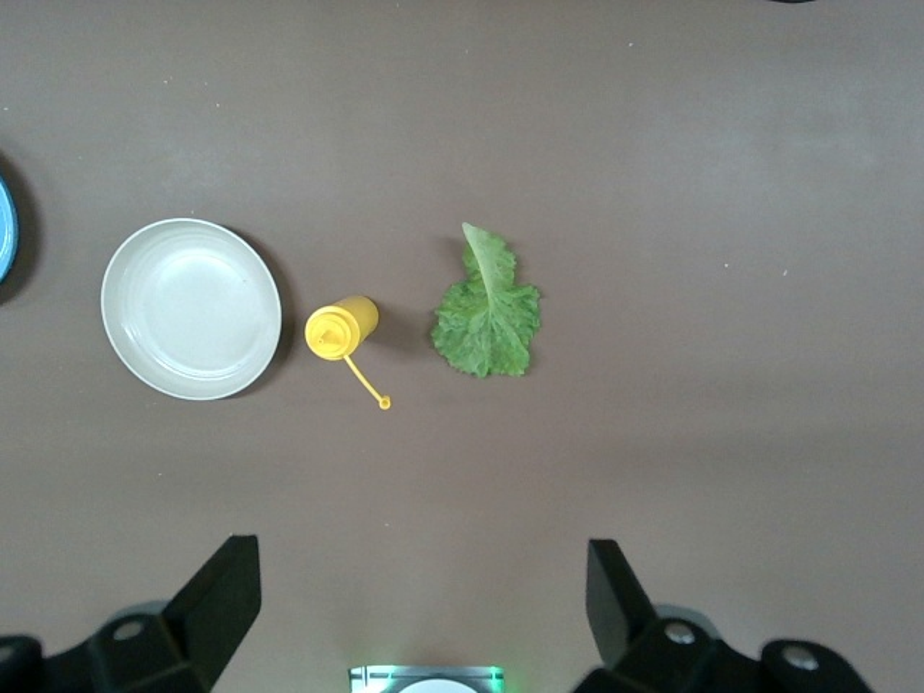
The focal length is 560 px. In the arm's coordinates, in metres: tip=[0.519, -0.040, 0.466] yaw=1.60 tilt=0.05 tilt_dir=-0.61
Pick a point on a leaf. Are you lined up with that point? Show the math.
Leaf: pixel (485, 328)
Spot straight below the gripper: (465, 337)
Error right in the picture ≈ 0.022 m
Error up in the picture ≈ 0.010 m
Picture right, in the arm's axes = (cos(yaw), sin(yaw)) = (cos(1.60), sin(1.60)) = (-0.029, 1.000)
Picture up, in the arm's axes = (-sin(yaw), cos(yaw)) = (-1.000, -0.029)
Move = error right · picture right + error up · picture up = 0.022 · (-0.029, 1.000) + 0.010 · (-1.000, -0.029) = (-0.011, 0.022) m
New position = tip + move = (0.519, -0.040) + (-0.011, 0.022) = (0.508, -0.018) m
Distance to move = √((-0.011)² + 0.022²) = 0.025 m
Lined up (within 0.02 m)? 0.025 ≥ 0.02, so no
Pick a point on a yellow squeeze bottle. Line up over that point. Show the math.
Yellow squeeze bottle: pixel (338, 328)
Spot straight below the gripper: (465, 337)
Error right in the picture ≈ -0.104 m
Error up in the picture ≈ 0.027 m
Picture right, in the arm's axes = (cos(yaw), sin(yaw)) = (cos(1.60), sin(1.60)) = (-0.029, 1.000)
Picture up, in the arm's axes = (-sin(yaw), cos(yaw)) = (-1.000, -0.029)
Move = error right · picture right + error up · picture up = -0.104 · (-0.029, 1.000) + 0.027 · (-1.000, -0.029) = (-0.024, -0.105) m
New position = tip + move = (0.519, -0.040) + (-0.024, -0.105) = (0.495, -0.145) m
Distance to move = √((-0.024)² + (-0.105)²) = 0.108 m
Lined up already (within 0.02 m)? 0.108 ≥ 0.02, so no
